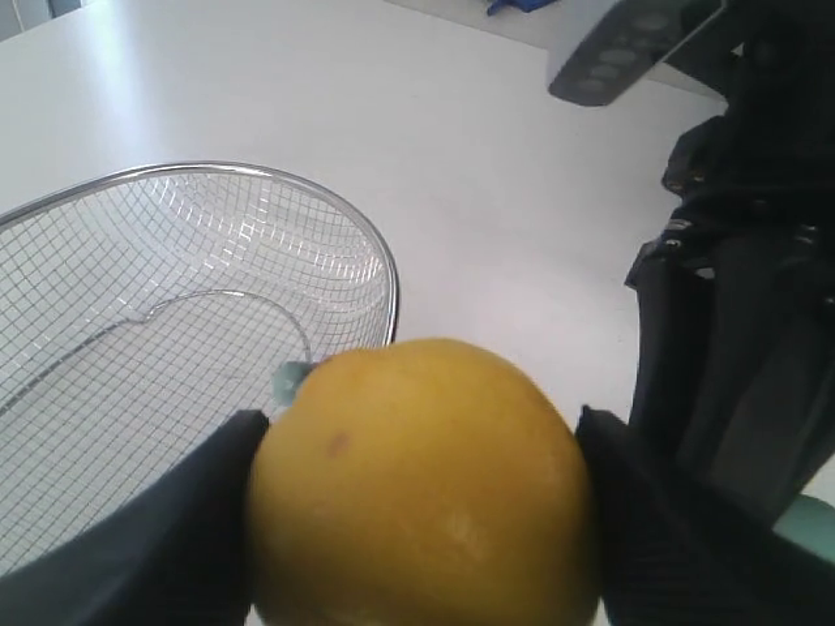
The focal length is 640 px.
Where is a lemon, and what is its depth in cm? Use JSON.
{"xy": [420, 487], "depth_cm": 8.5}
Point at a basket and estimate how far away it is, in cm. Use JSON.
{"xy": [261, 176], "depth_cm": 35.2}
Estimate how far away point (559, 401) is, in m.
0.346
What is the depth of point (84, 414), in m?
0.310
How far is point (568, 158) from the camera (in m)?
0.516
